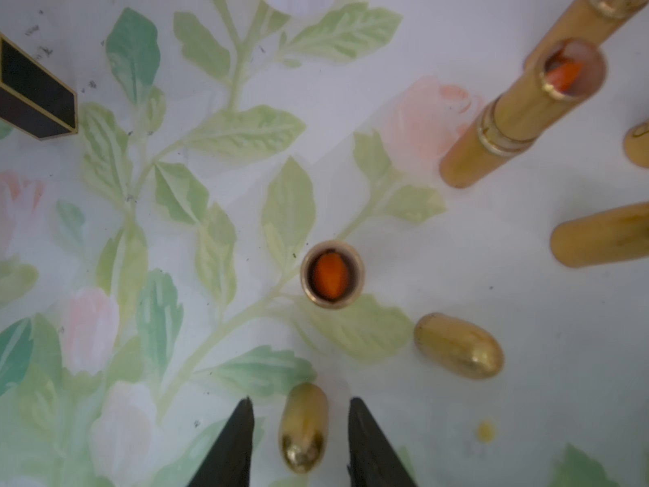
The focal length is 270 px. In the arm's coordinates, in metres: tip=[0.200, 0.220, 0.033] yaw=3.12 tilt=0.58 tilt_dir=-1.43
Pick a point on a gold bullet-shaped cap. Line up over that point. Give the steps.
Gold bullet-shaped cap: at (303, 426)
Where the gripper would land: (303, 401)
Offset right in the picture ~ 0.000 m
Offset up in the picture ~ -0.005 m
Picture right, in the arm's axes = (cos(yaw), sin(yaw)) = (cos(3.12), sin(3.12)) = (-1.000, 0.022)
Picture up, in the arm's axes = (-sin(yaw), cos(yaw)) = (-0.022, -1.000)
Move = offset right * picture right + offset up * picture up = 0.000 * (-1.000, 0.022) + (-0.005) * (-0.022, -1.000) = (0.000, 0.005) m
Goal = tip + move = (0.200, 0.220) + (0.000, 0.005) = (0.200, 0.225) m
Distance to move = sqrt(0.000**2 + 0.005**2) = 0.005 m
Lined up to begin with (within 0.02 m)? 0.005 < 0.02, so yes
